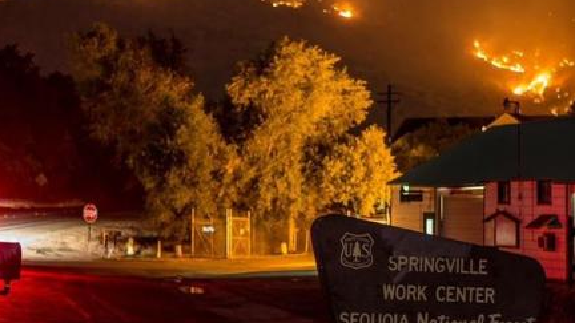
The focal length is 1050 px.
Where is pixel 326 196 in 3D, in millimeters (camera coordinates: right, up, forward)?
(1931, -1701, 51649)

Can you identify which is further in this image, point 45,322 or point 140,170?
point 140,170

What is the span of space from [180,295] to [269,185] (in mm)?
22539

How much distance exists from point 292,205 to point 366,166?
420cm

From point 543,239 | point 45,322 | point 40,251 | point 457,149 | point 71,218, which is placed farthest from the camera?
point 71,218

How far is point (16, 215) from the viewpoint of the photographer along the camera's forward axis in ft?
243

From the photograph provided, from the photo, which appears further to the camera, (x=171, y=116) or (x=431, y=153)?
(x=431, y=153)

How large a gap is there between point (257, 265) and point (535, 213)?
16.0m

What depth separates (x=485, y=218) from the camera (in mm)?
35746

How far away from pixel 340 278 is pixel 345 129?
4374cm

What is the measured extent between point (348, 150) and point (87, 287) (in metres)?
24.1

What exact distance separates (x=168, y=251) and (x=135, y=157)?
4859 mm

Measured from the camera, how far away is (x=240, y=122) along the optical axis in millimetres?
52331

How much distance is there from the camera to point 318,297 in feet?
94.2

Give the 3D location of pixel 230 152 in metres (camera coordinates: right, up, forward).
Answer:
(-2.70, 0.44, 50.30)

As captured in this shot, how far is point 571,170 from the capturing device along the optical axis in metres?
31.3

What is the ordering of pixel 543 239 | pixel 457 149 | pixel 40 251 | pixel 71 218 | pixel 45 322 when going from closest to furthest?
1. pixel 45 322
2. pixel 543 239
3. pixel 457 149
4. pixel 40 251
5. pixel 71 218

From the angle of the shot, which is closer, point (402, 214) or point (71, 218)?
point (402, 214)

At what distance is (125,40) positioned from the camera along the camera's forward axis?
179 feet

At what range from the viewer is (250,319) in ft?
74.7

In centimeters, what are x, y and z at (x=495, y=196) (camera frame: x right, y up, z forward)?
(719, -119, 3614)

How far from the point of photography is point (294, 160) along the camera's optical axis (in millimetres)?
51038

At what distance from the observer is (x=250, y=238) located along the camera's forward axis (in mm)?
51323
